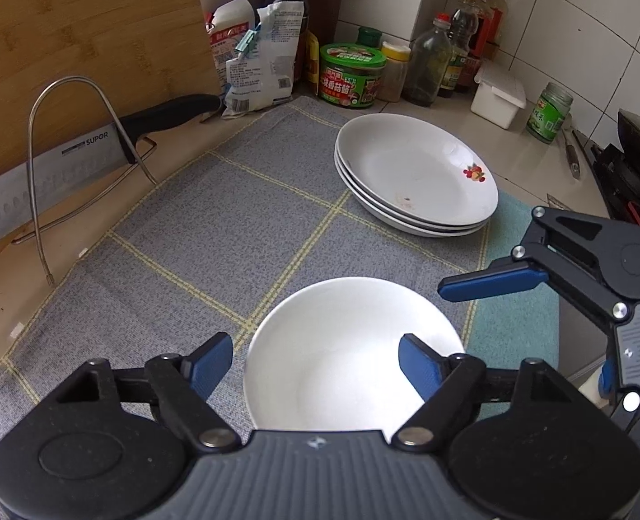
Point (507, 212) is how far from the camera? Use a full sentence. Point (507, 212) sits 15.1 inches from the camera.
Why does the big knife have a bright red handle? The big knife's handle is actually black, not red.
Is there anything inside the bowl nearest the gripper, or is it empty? The bowl nearest the gripper is empty.
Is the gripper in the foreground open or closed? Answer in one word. Open
farther from camera: point (437, 36) or the white bowl @ (343, 353)? Use a full sentence. Looking at point (437, 36) and the white bowl @ (343, 353), the one further back is point (437, 36).
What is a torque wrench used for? A torque wrench is used to tighten bolts or nuts to a specific torque.
